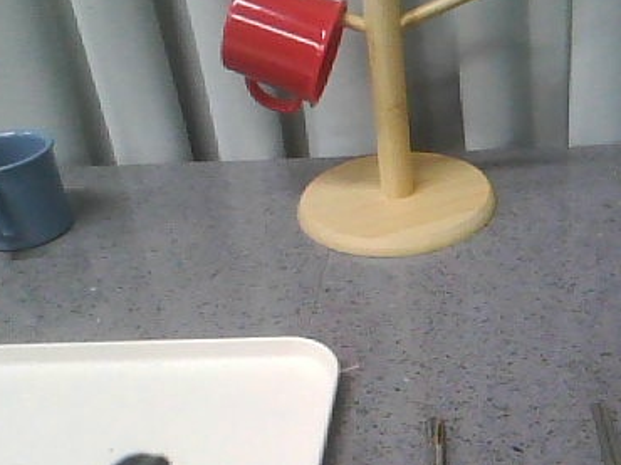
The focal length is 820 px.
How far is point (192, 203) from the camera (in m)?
0.655
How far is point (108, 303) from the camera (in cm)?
54.1
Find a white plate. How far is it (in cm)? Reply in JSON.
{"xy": [5, 427], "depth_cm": 44.1}
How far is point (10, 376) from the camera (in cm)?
47.8
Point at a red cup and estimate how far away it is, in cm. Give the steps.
Location: (282, 27)
Edges: (224, 28), (333, 62)
Apparent span = √((333 - 224)² + (62 - 28)²) = 114 px
True span ≈ 7.2 cm
Distance = focal length · true span / apparent span = 820 · 7.2 / 114 = 51.8 cm
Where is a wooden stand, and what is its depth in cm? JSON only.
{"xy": [401, 200], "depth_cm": 61.4}
